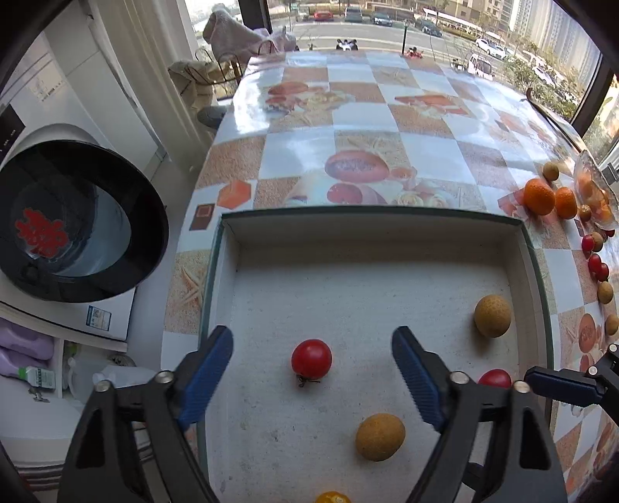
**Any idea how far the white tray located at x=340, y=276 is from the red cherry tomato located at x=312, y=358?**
2.2 in.

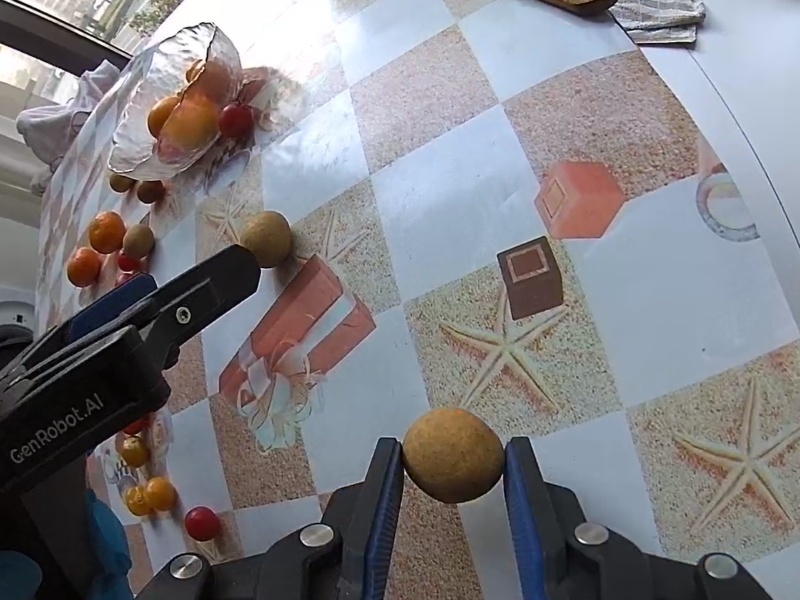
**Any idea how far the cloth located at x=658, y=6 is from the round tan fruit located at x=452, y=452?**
38.6 in.

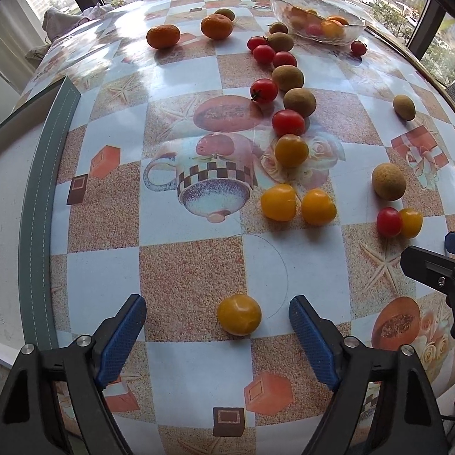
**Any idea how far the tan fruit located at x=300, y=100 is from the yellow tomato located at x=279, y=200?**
3.1 in.

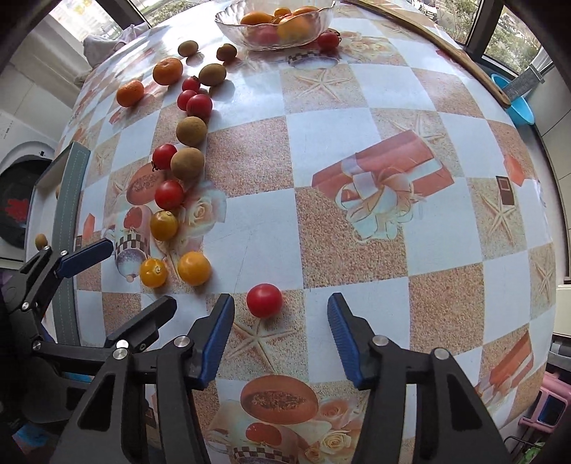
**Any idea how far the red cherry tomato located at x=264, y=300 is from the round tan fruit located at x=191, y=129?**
5.3 in.

